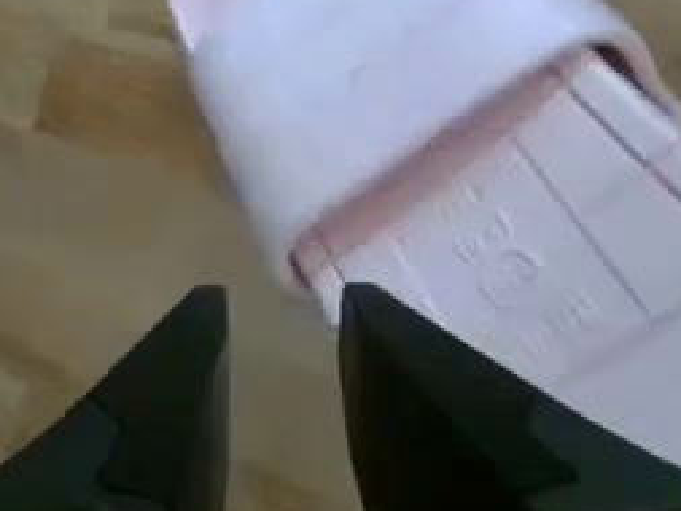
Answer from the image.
Which has the larger depth value, the pink slide at (x=518, y=197) or the spot at (x=652, y=33)?
The farther one is the spot at (x=652, y=33).
camera to the spot at (x=359, y=84) longer than camera to the spot at (x=257, y=305)?
Nope
Compare the depth of the spot at (x=383, y=380) and the spot at (x=300, y=178); which is closer to the camera?
Looks like the spot at (x=383, y=380).
Need depth of the spot at (x=448, y=184) from the camera. Answer in inches.
Depth: 7.9 inches.
quick q: the spot at (x=388, y=329) under 7 inches from the cam?
Yep
How far apart, point to point, are the spot at (x=300, y=178) and the pink slide at (x=518, y=197), in inches?
Straight line: 1.9 inches.
how far is it the spot at (x=383, y=380) to the spot at (x=257, y=305)
Answer in inches.
Around 7.6 inches.
